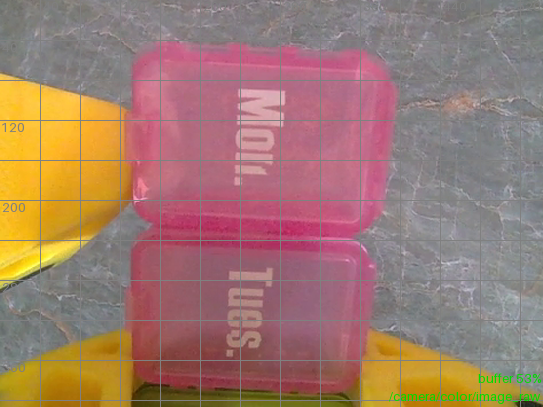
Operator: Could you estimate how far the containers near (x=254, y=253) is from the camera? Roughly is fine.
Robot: 3 inches.
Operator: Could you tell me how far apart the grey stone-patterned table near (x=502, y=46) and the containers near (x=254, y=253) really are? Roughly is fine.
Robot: 9 inches.
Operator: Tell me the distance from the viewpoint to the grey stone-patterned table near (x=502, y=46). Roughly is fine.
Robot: 10 inches.
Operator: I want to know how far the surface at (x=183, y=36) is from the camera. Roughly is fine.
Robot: 12 inches.
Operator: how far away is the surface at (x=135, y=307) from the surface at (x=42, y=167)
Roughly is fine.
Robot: 1 inch.
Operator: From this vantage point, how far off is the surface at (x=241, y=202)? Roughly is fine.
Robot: 3 inches.
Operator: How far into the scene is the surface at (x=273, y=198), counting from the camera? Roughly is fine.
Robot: 3 inches.
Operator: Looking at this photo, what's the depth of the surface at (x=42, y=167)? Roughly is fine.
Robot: 3 inches.
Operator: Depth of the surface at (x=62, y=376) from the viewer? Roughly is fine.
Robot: 3 inches.
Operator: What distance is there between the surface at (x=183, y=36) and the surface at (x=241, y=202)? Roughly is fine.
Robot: 10 inches.
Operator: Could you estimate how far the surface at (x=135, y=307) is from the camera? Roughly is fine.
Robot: 3 inches.
